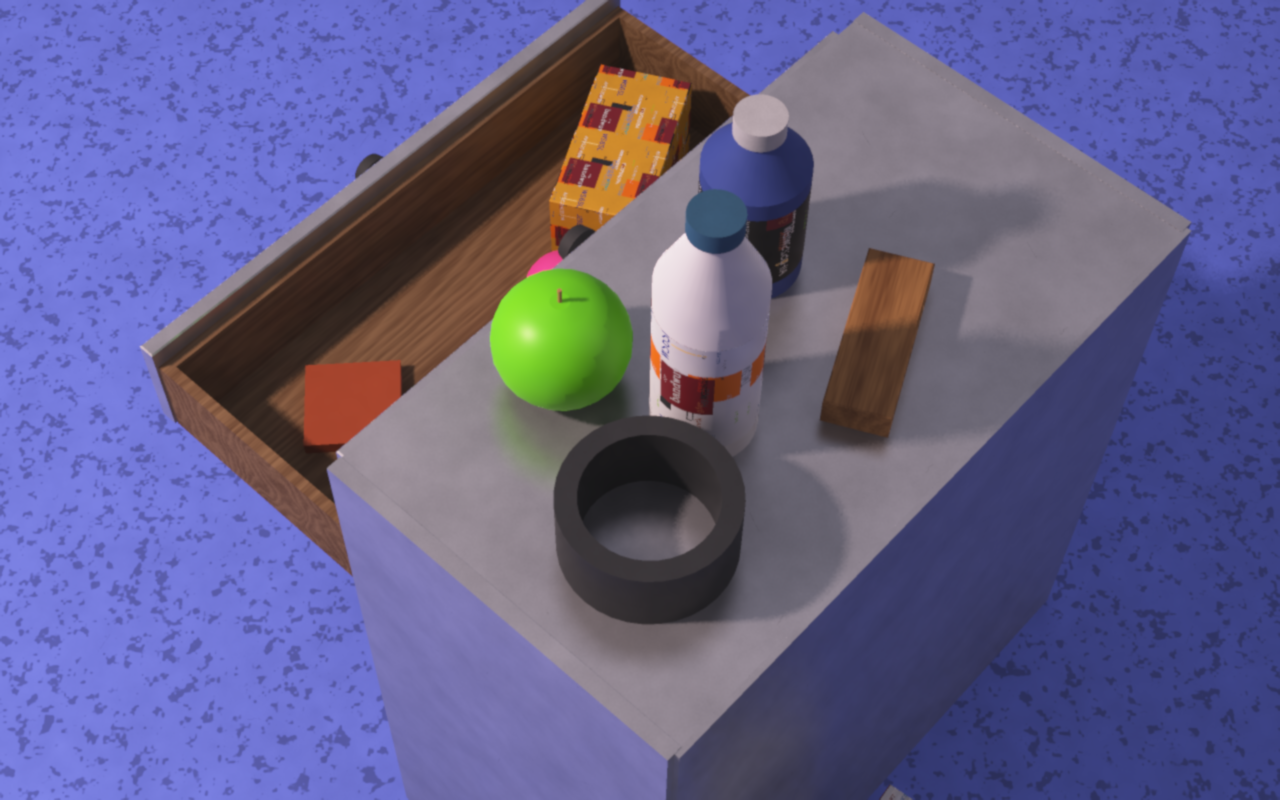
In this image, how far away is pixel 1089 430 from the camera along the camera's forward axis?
1.317m

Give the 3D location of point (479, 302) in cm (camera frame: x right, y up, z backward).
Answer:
(-11.2, 6.8, -139.0)

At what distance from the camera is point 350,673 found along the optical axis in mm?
1559

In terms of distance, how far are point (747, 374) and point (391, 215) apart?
1.374 feet

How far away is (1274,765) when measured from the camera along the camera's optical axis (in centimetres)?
152.2

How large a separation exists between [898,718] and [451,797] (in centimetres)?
32.1

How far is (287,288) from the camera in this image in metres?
1.327

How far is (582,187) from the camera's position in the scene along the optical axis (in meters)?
1.353

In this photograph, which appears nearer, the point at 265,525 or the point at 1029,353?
the point at 1029,353

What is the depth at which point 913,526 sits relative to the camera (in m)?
1.097

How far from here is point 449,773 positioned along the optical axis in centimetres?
135.6

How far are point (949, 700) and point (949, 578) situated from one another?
11.74 inches

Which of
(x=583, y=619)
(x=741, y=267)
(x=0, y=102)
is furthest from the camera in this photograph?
(x=0, y=102)

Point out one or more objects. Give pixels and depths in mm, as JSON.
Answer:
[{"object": "block", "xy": [877, 343], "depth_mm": 1121}]

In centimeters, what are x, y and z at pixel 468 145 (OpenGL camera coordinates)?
(-12.1, 17.9, -139.6)

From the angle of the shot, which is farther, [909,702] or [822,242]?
[909,702]

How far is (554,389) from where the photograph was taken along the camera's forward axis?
3.525 feet

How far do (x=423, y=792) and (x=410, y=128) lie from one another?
684mm
